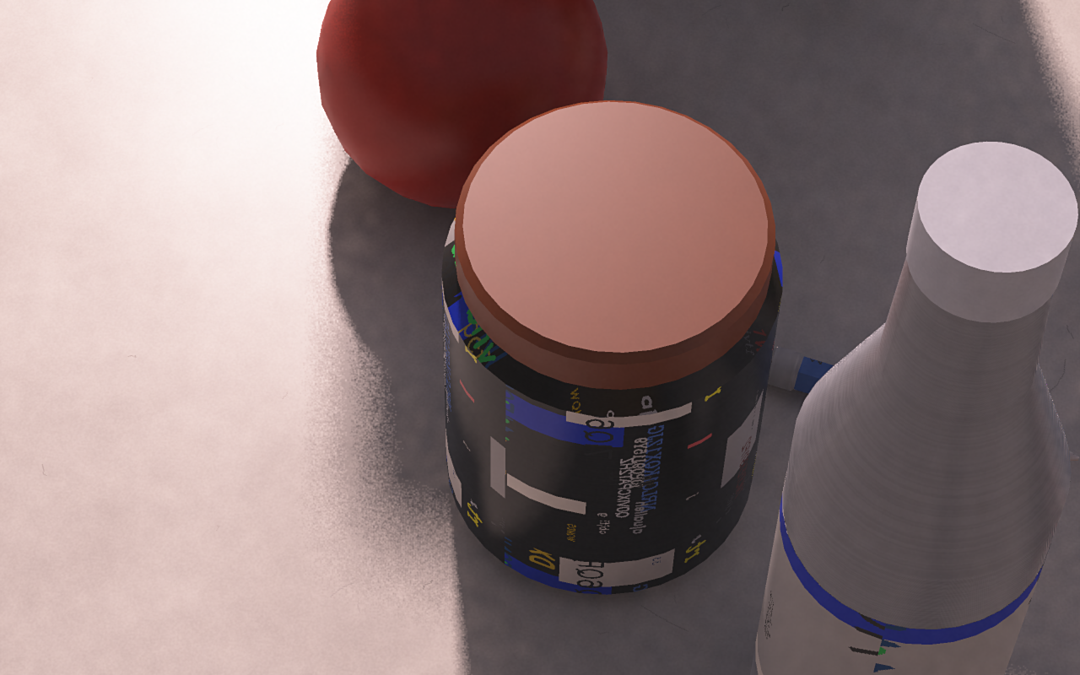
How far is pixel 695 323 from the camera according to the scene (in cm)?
64.3

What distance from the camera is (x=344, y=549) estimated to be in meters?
0.741

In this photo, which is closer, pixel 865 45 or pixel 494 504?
pixel 494 504

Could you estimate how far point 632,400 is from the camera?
25.65 inches

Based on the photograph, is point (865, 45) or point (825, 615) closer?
point (825, 615)

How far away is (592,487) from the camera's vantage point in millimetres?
681

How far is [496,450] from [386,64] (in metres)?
0.122

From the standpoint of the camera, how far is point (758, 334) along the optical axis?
0.663 m

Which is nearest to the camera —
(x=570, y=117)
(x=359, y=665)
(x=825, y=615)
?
(x=825, y=615)

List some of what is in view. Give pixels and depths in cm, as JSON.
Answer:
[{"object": "jar", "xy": [607, 344], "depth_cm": 63.9}]

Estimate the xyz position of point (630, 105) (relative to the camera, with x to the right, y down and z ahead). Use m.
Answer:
(0.022, -0.056, 0.676)

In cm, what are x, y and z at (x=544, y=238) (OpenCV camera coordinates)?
(0.1, -2.3, 65.5)

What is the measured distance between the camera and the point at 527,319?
643 mm

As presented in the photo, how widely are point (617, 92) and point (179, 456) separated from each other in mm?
174

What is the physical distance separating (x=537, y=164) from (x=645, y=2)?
0.622ft

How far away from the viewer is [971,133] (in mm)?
818

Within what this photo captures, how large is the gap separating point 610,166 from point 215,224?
171mm

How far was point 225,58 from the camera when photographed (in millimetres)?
829
